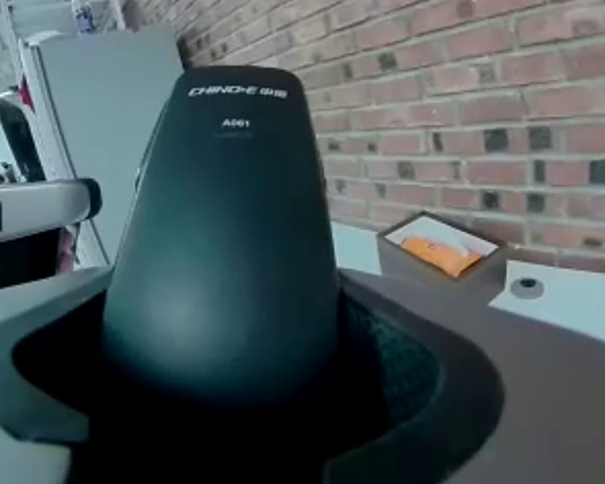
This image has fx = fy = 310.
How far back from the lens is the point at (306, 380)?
About 8.7 centimeters from the camera.
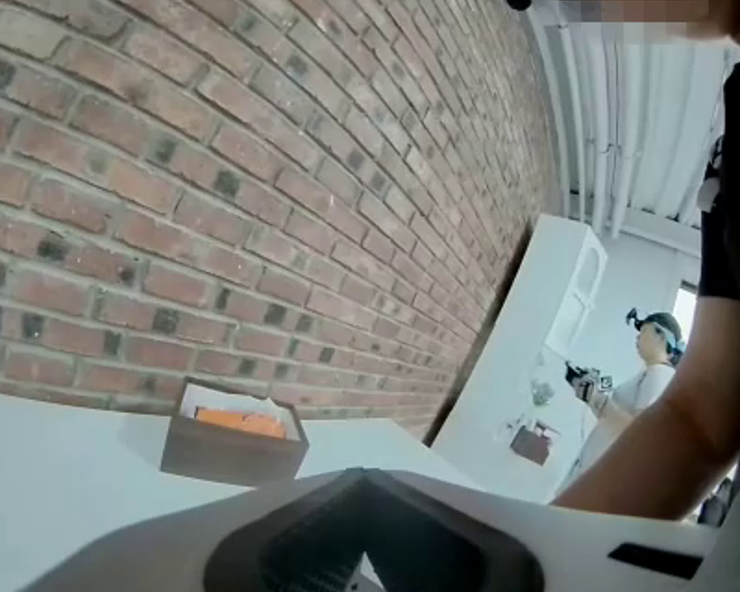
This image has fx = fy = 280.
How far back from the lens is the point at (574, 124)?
About 135.9 centimeters from the camera.
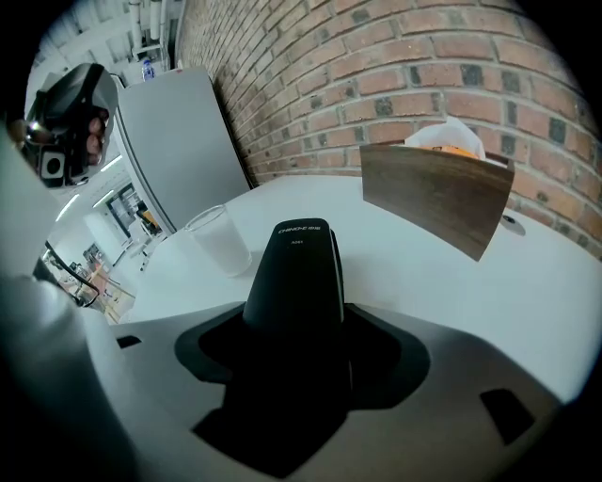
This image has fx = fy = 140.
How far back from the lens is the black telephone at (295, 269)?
About 9.1 centimeters from the camera.
